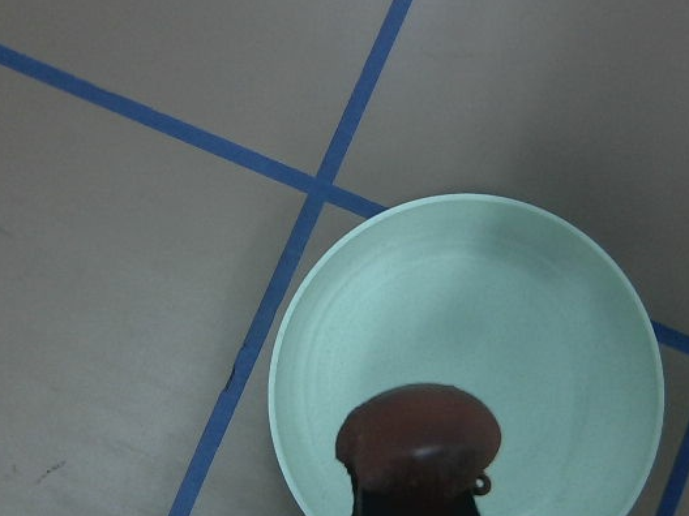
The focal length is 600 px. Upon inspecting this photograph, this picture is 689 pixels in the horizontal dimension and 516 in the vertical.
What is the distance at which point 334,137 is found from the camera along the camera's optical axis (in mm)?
330

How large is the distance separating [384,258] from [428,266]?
2.5 centimetres

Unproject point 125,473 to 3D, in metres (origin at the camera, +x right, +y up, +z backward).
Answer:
(-0.112, -0.111, -0.310)

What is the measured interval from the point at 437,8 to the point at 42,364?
285 millimetres

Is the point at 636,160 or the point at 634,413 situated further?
the point at 636,160

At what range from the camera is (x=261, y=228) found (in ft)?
1.063

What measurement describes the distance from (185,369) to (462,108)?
0.671ft

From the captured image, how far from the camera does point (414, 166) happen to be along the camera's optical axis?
32.9 cm

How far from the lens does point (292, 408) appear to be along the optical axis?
11.93 inches

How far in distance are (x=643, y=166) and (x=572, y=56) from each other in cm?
7.3

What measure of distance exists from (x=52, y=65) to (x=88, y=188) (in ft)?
0.225

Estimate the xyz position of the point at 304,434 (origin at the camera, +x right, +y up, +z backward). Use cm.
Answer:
(-2.0, -9.0, -30.5)

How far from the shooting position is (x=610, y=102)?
1.102 ft

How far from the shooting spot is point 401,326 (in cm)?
31.9

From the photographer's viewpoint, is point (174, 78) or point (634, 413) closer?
point (634, 413)

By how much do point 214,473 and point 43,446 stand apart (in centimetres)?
8.8

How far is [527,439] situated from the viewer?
315 mm

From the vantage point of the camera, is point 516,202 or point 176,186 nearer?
point 516,202

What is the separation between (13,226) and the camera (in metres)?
0.320

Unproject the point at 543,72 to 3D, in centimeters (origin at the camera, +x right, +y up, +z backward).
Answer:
(11.1, 10.4, -33.6)

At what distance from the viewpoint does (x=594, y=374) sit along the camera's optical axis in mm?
317
